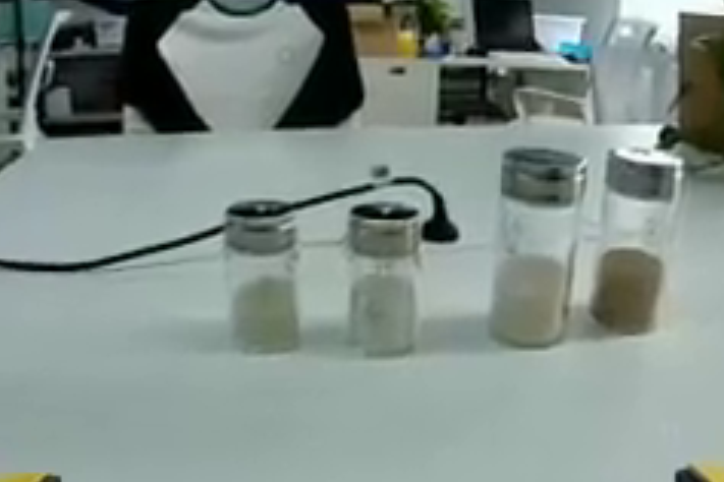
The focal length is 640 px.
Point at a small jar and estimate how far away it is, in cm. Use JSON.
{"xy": [264, 233], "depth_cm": 38.1}
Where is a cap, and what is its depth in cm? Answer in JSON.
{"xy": [542, 175], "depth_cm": 38.5}
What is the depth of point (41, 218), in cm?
64.5
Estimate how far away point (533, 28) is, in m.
3.410
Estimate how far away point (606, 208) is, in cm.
42.5
